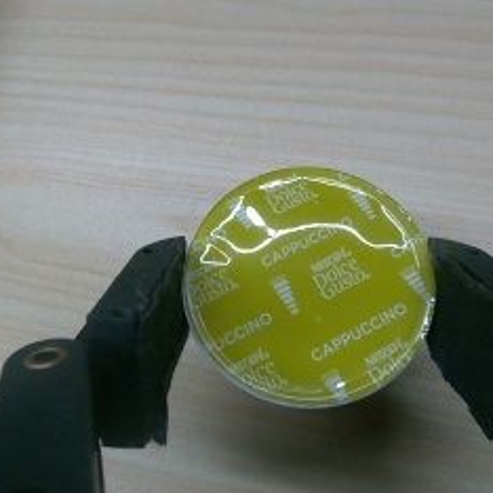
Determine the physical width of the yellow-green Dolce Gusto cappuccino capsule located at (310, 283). 4.5 cm
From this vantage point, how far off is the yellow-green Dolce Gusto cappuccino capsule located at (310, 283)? 8.2 cm
